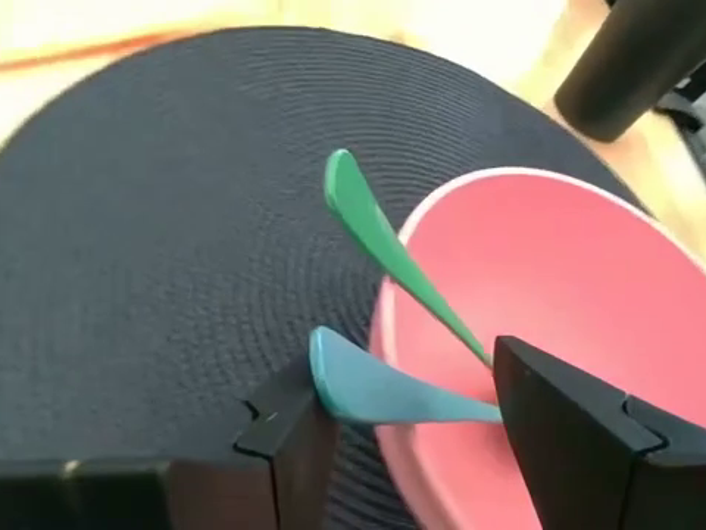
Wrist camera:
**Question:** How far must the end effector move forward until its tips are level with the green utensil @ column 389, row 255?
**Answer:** about 2.3 centimetres

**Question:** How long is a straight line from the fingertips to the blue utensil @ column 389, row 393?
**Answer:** about 1.3 centimetres

